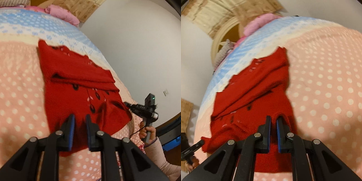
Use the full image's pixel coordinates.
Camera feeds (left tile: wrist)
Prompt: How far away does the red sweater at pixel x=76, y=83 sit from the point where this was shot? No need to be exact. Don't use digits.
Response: Two hundred ten millimetres

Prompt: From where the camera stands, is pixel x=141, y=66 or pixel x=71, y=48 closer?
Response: Pixel x=71, y=48

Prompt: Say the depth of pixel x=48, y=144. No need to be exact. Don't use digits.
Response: Fifty-five millimetres

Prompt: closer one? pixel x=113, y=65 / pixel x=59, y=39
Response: Pixel x=59, y=39

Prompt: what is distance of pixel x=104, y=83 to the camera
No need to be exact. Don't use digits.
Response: Three hundred twenty-six millimetres

